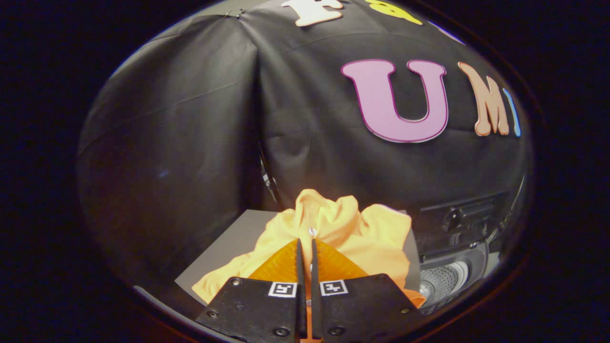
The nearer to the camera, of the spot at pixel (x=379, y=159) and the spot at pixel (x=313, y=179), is the spot at pixel (x=379, y=159).
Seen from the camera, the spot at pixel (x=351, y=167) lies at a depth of forty-eight centimetres.
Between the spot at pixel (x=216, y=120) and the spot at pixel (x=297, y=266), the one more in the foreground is the spot at pixel (x=297, y=266).
